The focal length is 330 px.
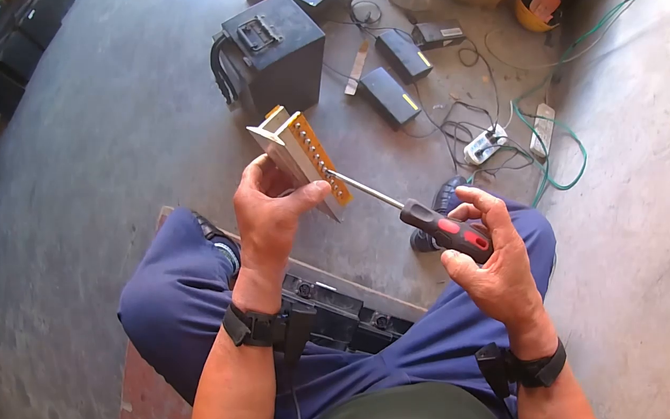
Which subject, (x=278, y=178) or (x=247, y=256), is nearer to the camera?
(x=247, y=256)

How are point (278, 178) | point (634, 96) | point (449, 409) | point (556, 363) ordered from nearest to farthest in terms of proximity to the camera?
point (556, 363), point (449, 409), point (278, 178), point (634, 96)

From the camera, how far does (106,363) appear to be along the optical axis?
2.768ft

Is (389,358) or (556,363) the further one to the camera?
(389,358)

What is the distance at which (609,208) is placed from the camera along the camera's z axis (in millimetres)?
635

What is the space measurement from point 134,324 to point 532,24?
4.954 feet

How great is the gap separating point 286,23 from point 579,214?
3.056 feet

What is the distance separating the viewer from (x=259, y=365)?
317 millimetres

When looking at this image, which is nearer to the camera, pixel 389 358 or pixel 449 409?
pixel 449 409

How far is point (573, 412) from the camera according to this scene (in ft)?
0.786

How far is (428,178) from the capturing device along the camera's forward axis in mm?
984

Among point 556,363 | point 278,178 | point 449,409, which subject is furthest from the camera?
point 278,178

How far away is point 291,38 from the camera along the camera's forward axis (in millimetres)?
653

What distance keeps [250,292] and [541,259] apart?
45.8 centimetres

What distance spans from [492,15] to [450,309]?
1236 millimetres

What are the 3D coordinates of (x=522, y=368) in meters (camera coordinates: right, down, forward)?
(0.202, 0.171, 0.281)

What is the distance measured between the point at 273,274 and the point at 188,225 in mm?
319

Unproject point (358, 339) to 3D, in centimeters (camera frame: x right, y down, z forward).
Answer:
(3.9, 23.6, 56.3)

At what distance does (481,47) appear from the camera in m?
1.064

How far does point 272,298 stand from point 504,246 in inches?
9.55

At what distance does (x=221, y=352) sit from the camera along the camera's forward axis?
31.5 cm

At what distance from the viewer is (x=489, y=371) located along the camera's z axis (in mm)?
306

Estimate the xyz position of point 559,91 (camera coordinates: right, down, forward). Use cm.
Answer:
(85.9, -50.7, 100.9)
